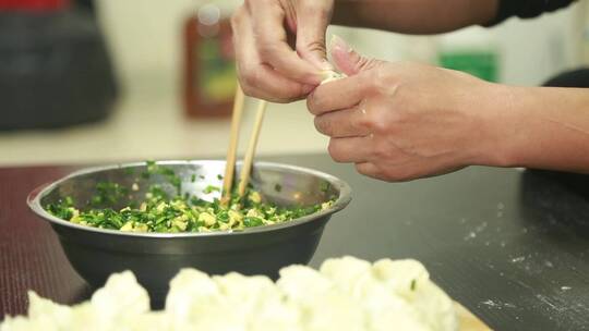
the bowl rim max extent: 9.4 in.
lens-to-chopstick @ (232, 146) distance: 41.3 in.
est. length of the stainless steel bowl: 8.0 in.
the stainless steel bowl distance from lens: 34.1 in.
